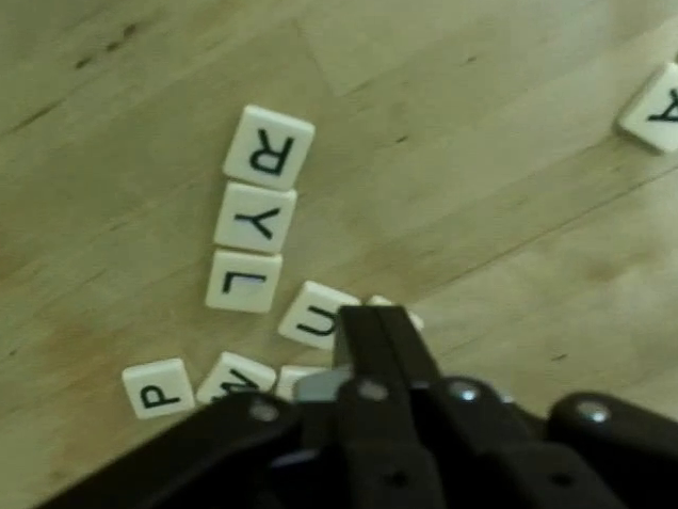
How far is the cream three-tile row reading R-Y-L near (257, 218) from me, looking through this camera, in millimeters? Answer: I'd estimate 205 millimeters.
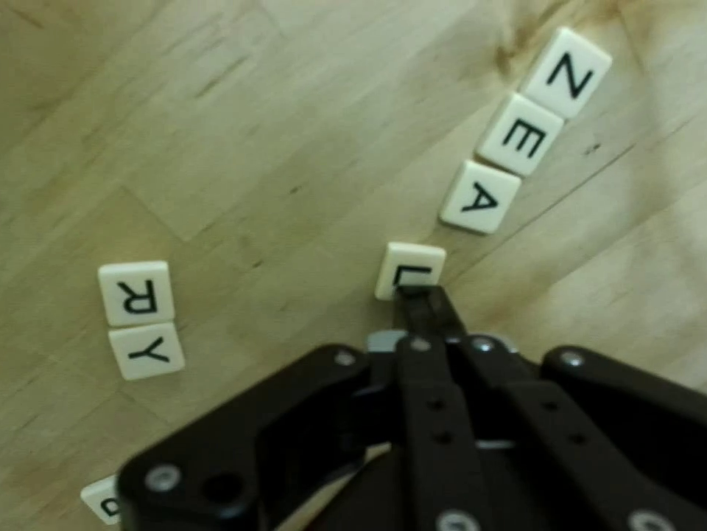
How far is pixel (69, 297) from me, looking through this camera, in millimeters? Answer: I'd estimate 149 millimeters.
